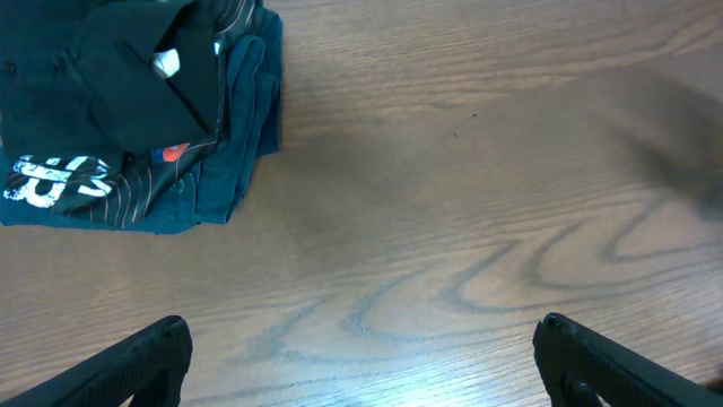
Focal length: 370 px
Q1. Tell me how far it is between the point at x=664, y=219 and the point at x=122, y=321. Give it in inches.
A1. 24.7 inches

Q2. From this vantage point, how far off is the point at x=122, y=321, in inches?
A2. 15.2 inches

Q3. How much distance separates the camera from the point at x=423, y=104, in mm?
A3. 463 millimeters

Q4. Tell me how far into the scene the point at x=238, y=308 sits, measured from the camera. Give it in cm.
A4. 39.3 centimeters

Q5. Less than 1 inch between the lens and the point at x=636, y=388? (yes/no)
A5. No

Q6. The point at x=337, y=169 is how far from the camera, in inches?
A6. 17.2 inches

